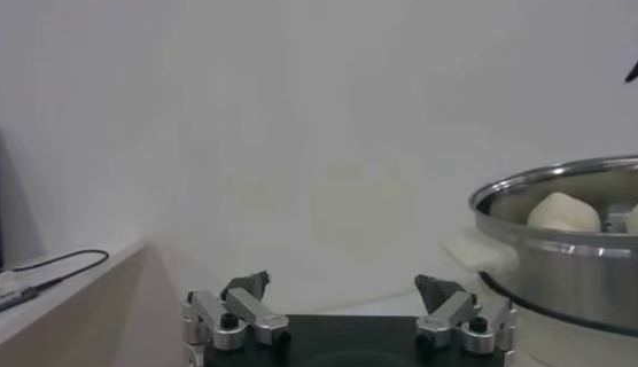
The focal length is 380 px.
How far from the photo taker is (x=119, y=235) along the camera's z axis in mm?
690

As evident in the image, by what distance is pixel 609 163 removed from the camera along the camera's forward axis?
44.8 cm

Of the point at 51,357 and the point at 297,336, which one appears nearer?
the point at 297,336

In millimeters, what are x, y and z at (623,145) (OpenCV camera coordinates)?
(518, -65, 621)

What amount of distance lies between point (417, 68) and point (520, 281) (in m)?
0.425

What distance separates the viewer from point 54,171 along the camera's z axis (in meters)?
0.683

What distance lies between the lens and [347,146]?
65.7cm

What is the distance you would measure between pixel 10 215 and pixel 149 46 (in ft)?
1.310

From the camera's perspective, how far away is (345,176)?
2.175ft

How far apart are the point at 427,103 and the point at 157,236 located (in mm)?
534

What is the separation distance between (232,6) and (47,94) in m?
0.361

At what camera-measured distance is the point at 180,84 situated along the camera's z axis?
2.155ft

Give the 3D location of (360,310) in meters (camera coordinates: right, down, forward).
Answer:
(0.074, 0.223, 0.662)

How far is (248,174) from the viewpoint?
66.9 centimetres

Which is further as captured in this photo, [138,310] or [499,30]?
[138,310]

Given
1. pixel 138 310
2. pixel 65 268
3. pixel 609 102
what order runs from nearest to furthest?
pixel 65 268, pixel 609 102, pixel 138 310

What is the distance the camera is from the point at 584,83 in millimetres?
616

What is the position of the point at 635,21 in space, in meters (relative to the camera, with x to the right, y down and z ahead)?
(0.513, -0.263, 0.595)

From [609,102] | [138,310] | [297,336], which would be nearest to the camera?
[297,336]

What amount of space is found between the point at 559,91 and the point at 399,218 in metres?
0.344

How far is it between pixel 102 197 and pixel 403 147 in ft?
1.782

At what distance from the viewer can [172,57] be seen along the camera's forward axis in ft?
2.141

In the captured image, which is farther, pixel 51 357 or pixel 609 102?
pixel 51 357
